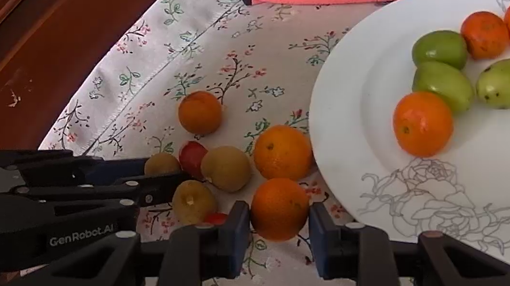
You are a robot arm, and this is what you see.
Give the depth of the floral cloth relative to the camera.
~11.4 inches.
How wide should I open the fingers to get around the small orange at [200, 112]?
~1.2 inches.
How far is the small orange at [200, 112] from where the picture was taken?
~9.6 inches.
